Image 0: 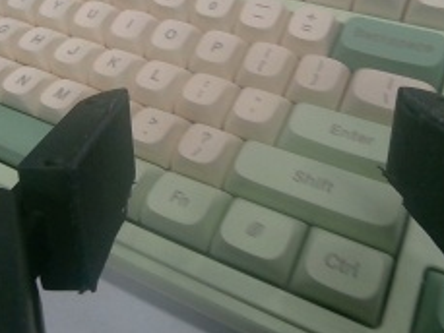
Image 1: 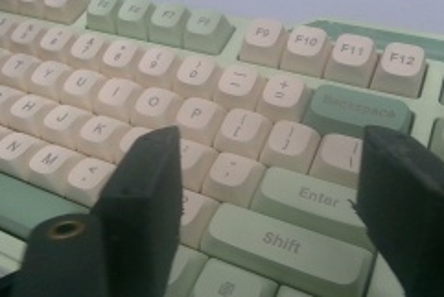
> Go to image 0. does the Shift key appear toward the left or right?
Right
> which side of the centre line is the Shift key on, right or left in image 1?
Right
